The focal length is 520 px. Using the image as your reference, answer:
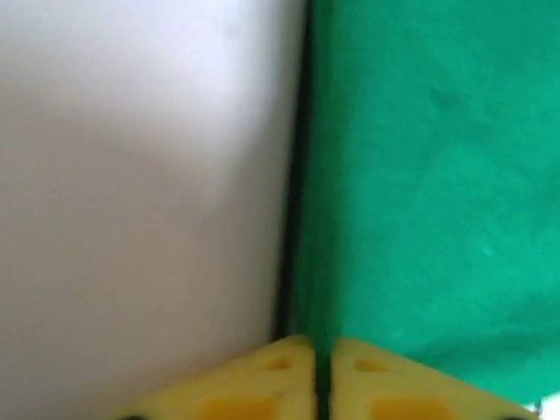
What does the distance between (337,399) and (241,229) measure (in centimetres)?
3.2

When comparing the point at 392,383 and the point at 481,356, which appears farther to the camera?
the point at 481,356

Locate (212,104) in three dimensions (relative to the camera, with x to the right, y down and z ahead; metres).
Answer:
(-0.010, -0.016, 0.081)

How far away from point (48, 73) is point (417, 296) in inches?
3.25

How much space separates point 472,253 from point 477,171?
1.9 centimetres

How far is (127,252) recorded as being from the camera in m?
0.078

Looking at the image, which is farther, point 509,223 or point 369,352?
point 509,223

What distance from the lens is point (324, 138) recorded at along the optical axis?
0.090 metres

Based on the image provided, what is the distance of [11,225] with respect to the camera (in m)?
0.069

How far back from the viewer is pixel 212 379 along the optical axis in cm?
7.7

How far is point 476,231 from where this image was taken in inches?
4.66

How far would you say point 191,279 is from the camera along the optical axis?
8.5 cm

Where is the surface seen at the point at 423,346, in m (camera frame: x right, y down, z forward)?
(0.032, 0.030, 0.116)

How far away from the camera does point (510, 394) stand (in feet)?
0.445

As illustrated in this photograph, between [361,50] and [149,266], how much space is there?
5.2 centimetres

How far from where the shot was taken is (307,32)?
0.087 meters

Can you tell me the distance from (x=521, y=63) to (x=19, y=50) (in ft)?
0.345

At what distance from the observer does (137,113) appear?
0.075m

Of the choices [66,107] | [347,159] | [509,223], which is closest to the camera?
[66,107]

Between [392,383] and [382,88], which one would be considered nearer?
[392,383]

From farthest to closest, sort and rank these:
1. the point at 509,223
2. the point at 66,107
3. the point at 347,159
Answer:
1. the point at 509,223
2. the point at 347,159
3. the point at 66,107

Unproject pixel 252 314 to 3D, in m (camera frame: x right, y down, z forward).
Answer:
(-0.005, 0.018, 0.093)
